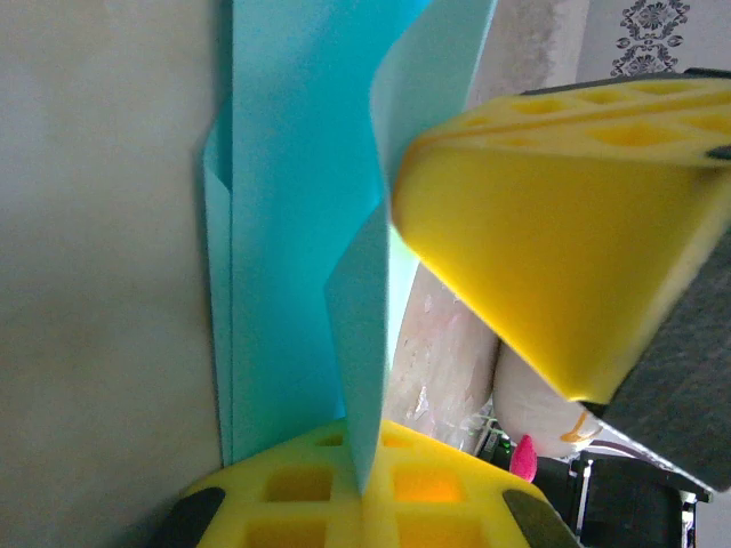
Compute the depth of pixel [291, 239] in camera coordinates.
That's 7.1 cm.
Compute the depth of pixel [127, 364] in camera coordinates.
That's 5.3 cm.
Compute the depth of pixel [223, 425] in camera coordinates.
That's 6.9 cm.
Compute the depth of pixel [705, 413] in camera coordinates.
That's 6.0 cm.
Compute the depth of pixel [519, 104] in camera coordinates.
That's 8.3 cm.
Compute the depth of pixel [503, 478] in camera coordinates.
That's 6.7 cm.
